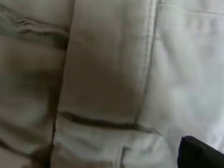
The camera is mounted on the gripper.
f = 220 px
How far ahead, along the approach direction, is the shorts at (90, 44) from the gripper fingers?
43 millimeters

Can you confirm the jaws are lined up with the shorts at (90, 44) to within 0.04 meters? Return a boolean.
true

